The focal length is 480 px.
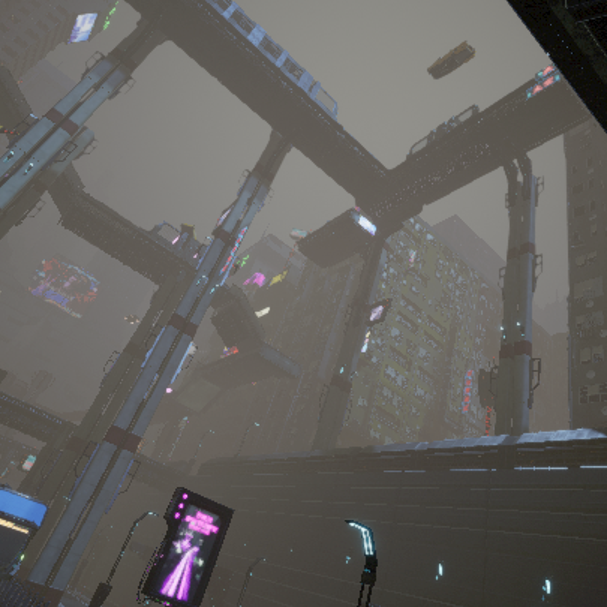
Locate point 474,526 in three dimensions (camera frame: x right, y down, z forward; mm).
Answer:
(8269, 10635, 23396)

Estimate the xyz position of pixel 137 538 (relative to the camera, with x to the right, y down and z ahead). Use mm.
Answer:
(-17255, 24493, 53654)

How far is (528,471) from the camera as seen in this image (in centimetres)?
2251

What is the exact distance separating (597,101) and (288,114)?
4117cm

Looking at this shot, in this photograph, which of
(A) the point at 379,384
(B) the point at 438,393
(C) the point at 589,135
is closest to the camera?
(C) the point at 589,135

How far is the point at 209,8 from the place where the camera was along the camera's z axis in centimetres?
4006

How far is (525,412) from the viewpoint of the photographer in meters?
29.4

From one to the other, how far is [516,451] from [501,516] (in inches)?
127

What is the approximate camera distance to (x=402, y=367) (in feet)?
222

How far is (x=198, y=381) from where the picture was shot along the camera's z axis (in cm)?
7151

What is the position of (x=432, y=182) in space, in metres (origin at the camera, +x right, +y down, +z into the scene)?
(12.89, -12.13, 46.14)

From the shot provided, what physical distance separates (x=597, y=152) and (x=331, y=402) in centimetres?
3483

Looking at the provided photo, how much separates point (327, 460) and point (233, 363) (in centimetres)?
2902

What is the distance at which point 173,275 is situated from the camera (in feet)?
178

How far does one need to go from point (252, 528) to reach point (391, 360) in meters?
34.1

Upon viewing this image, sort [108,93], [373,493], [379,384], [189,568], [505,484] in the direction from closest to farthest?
[189,568] → [505,484] → [373,493] → [108,93] → [379,384]

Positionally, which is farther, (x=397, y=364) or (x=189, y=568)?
(x=397, y=364)

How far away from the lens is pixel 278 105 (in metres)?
45.3

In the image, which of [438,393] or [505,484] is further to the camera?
[438,393]

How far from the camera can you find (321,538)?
31.6 m

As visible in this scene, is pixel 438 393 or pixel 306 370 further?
pixel 438 393

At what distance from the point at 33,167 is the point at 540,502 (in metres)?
37.2

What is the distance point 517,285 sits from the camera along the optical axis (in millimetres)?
35769
